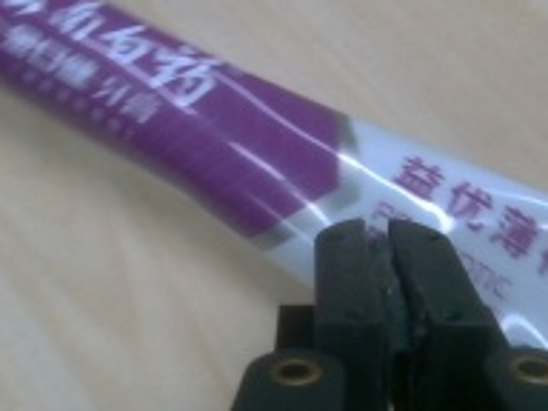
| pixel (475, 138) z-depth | 14cm |
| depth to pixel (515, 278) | 10cm |
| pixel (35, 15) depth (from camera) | 14cm |
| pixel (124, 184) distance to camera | 15cm |
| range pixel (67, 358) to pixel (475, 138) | 10cm |
